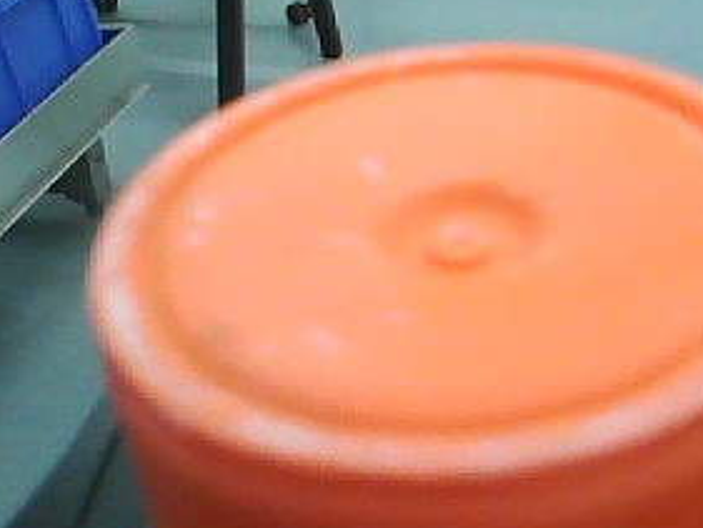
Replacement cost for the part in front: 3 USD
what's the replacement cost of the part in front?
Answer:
3 USD
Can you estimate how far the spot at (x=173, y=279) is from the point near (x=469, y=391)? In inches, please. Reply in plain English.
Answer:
Close to 0.8 in.
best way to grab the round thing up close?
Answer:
Open the gripper wide and grip it around its sides, since the top face is nearly flat with only a shallow dimple.
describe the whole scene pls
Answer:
A blurry orange cylindrical object with a raised rim fills most of the view. Behind it at the upper left is part of a blue container next to a grey metal ledge. Dark legs, one with a caster near it, stand on a grey-green floor at the top.
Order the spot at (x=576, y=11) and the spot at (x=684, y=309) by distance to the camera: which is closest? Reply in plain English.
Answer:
Pretty sure it's the spot at (x=684, y=309).
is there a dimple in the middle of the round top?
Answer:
Yes, there's a shallow round dimple near the middle of it.
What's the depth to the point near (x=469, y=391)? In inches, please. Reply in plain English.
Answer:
The camera is 2.8 in from the point near (x=469, y=391).
